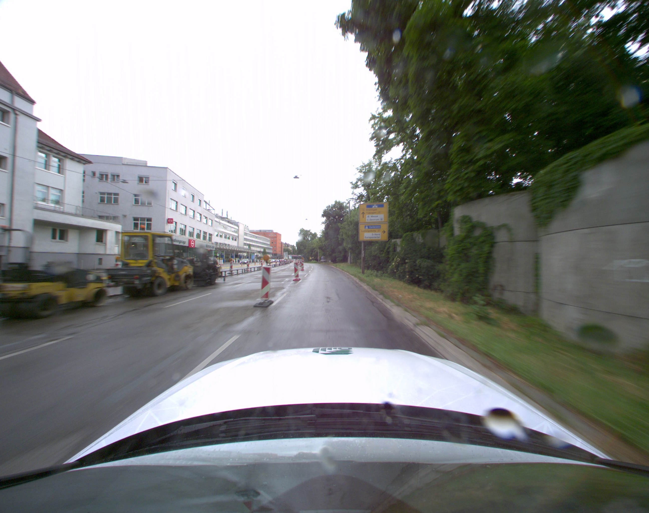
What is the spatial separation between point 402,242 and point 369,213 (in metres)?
3.43

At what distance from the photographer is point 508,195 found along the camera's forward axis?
757 centimetres

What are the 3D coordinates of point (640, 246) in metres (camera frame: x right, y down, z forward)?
(4.99, -0.13, 3.90)

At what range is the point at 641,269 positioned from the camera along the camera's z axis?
3.86 m

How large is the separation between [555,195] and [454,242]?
13.6 ft

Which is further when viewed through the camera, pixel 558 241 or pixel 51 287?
pixel 51 287

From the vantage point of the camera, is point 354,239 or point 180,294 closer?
point 180,294

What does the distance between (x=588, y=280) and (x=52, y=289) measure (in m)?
12.9

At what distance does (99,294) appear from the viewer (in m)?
8.38

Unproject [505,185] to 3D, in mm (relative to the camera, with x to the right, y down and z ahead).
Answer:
(6392, -2465, 8772)

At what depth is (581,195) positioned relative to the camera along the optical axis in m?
4.72

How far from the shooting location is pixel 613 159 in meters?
4.23

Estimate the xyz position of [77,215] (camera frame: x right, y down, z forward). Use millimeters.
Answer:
(-31595, -4932, 30503)

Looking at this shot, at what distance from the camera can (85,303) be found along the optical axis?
7911 mm

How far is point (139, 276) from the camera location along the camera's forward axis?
9.21m

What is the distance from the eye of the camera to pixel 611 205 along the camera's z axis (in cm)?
423

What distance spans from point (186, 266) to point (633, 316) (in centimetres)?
1479

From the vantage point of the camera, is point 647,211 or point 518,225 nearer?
point 647,211

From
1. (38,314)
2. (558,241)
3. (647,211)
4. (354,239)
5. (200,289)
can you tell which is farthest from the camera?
(354,239)

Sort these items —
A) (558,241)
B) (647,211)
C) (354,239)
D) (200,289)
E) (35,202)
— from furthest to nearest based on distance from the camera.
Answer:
(354,239)
(35,202)
(200,289)
(558,241)
(647,211)

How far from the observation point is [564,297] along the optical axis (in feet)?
16.6

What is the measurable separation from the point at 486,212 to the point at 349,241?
23404 mm

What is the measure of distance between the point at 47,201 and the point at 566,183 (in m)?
43.5
